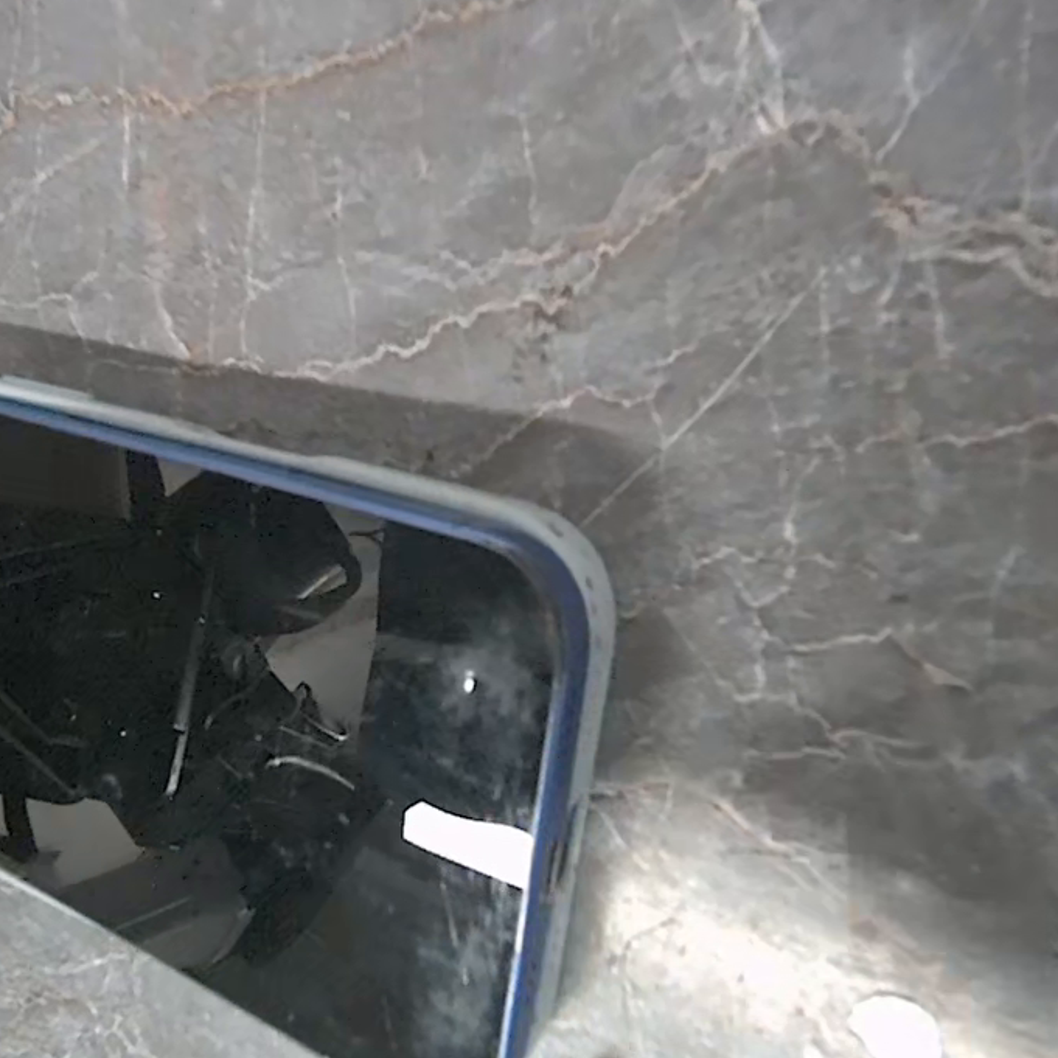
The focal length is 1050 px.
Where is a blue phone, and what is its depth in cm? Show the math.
Location: (207, 673)
Endpoints: (117, 934), (237, 441)
Span in pixels = √((237 - 117)² + (934 - 441)²) = 507 px
Actual span ≈ 7.5 cm
Depth = focal length × actual span / span in pixels = 1050 × 7.5 / 507 = 15.5 cm
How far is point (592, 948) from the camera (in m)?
0.137
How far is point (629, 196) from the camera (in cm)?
12.3
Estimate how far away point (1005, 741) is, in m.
0.111
